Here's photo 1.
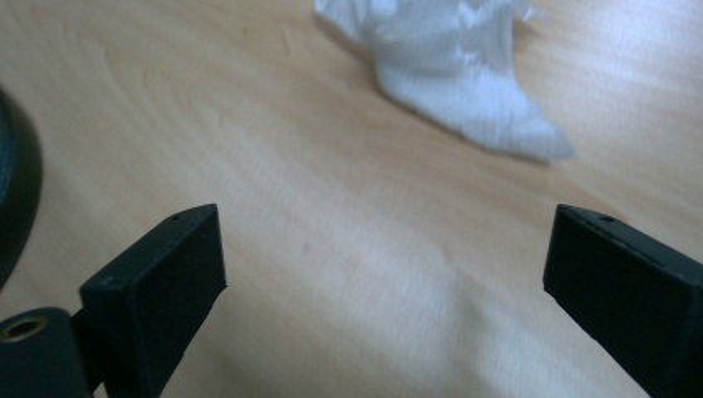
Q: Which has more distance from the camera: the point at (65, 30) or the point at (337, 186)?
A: The point at (65, 30).
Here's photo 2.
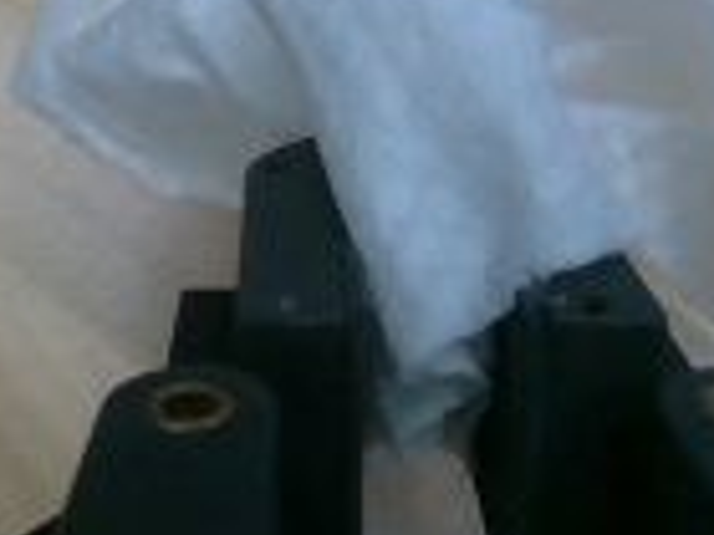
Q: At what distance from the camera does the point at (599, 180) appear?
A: Approx. 92 millimetres.
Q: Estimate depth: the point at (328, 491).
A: Approx. 82 millimetres.
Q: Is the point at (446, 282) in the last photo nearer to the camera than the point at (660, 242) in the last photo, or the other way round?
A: The point at (446, 282) in the last photo.
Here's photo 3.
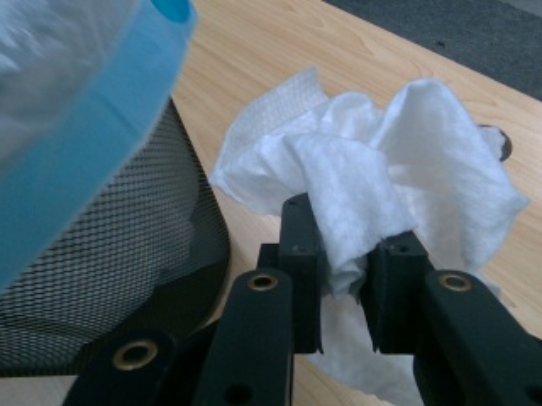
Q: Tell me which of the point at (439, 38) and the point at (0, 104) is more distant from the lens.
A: The point at (439, 38).
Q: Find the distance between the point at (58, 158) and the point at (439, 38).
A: Approx. 1511 millimetres.
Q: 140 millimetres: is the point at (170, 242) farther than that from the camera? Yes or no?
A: Yes.
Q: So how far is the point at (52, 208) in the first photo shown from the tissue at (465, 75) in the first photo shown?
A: Approx. 193 millimetres.
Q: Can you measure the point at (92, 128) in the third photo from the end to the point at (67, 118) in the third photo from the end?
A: Approx. 15 millimetres.
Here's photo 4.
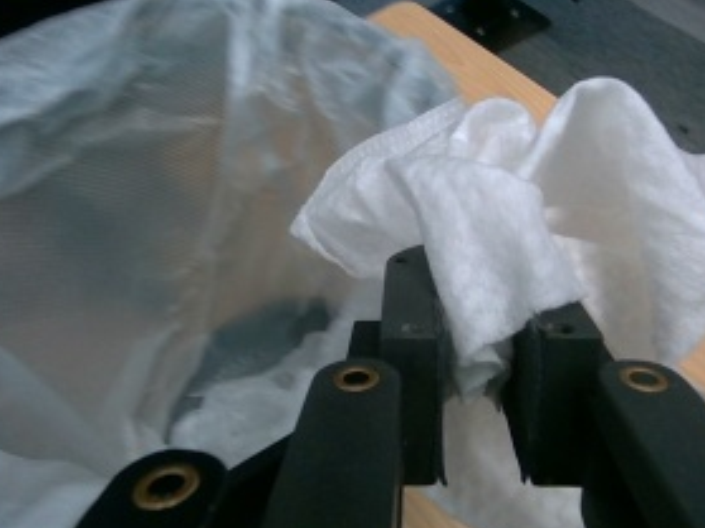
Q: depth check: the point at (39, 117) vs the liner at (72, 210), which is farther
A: The liner at (72, 210).
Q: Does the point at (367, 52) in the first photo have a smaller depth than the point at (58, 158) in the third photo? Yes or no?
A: No.
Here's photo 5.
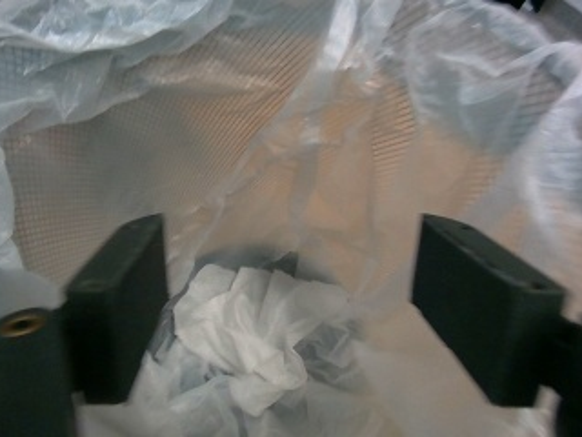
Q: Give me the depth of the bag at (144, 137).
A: Approx. 226 millimetres.
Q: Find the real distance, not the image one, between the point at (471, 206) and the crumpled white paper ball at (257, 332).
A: Approx. 217 millimetres.
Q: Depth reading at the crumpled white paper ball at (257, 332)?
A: Approx. 335 millimetres.
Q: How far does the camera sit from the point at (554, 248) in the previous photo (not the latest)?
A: Approx. 88 millimetres.
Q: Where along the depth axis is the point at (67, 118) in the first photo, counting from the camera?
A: Approx. 173 millimetres.
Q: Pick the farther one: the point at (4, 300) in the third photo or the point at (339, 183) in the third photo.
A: The point at (4, 300) in the third photo.
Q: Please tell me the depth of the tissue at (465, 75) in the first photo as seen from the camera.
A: Approx. 168 millimetres.
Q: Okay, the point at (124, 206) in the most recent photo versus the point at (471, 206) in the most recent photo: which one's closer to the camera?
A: The point at (471, 206) in the most recent photo.
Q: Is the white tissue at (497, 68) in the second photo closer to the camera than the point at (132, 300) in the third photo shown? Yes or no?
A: Yes.
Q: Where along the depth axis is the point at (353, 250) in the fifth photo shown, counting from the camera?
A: Approx. 294 millimetres.
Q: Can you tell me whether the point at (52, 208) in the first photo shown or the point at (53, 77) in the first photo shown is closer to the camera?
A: The point at (52, 208) in the first photo shown.
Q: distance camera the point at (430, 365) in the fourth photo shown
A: Approx. 79 millimetres.
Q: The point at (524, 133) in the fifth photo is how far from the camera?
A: Approx. 148 millimetres.
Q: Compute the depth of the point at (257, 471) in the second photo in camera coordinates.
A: Approx. 67 millimetres.
